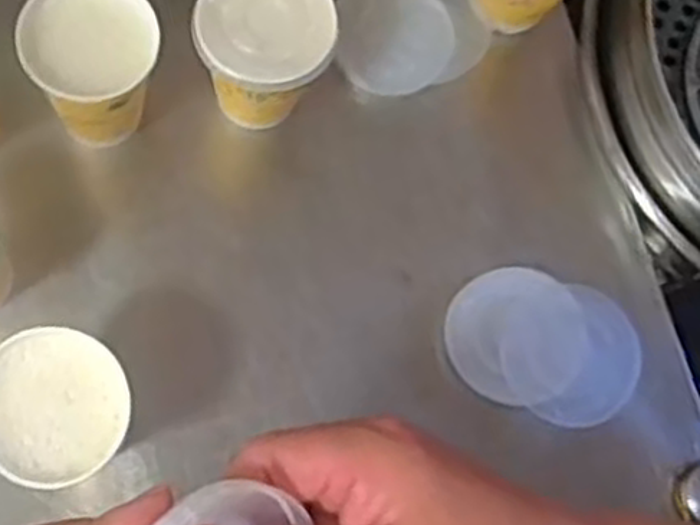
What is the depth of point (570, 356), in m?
0.581
